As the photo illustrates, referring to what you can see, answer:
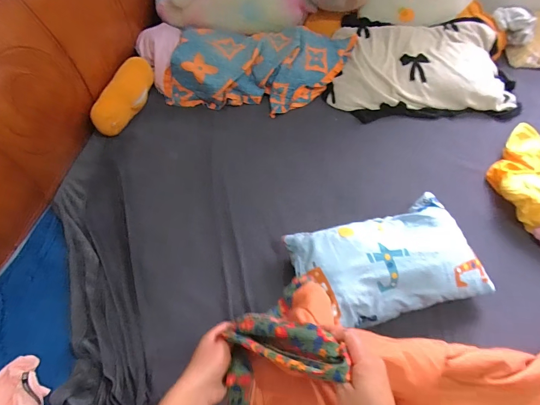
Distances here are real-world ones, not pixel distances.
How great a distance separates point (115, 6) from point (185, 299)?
98.4 cm

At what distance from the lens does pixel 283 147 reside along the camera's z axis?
997 mm

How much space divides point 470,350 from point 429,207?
0.339 meters

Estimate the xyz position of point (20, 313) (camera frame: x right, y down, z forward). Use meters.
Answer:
(-0.569, 0.252, 0.733)

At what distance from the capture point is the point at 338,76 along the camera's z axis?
1.126m

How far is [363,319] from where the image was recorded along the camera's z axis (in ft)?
2.293

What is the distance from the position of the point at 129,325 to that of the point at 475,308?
793 millimetres

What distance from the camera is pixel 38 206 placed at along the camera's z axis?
837 millimetres

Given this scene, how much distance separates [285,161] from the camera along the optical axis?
0.957m

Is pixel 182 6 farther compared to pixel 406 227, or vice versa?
pixel 182 6

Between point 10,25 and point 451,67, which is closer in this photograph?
point 10,25

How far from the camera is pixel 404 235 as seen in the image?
74.8 centimetres

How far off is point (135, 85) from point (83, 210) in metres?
0.460

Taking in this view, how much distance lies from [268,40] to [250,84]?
16.9 cm

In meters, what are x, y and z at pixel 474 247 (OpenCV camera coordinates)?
(0.531, 0.117, 0.836)

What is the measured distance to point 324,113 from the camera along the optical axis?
42.81 inches

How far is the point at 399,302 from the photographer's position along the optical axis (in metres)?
0.708

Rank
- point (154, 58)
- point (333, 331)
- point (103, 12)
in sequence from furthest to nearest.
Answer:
point (154, 58) > point (103, 12) > point (333, 331)

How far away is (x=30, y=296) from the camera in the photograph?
2.475 ft

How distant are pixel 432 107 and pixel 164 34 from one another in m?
0.987

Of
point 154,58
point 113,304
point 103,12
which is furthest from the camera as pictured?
point 154,58

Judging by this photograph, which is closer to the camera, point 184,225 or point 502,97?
point 184,225

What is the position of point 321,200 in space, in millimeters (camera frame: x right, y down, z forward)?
(142, -7, 882)
